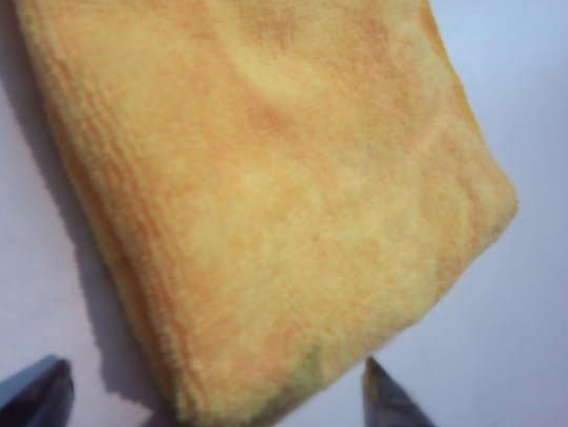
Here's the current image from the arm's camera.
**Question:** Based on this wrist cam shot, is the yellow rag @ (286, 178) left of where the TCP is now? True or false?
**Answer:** false

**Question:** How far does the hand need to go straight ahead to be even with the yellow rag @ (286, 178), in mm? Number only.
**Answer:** 48

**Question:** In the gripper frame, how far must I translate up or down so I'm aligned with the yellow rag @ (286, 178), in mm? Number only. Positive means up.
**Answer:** 19

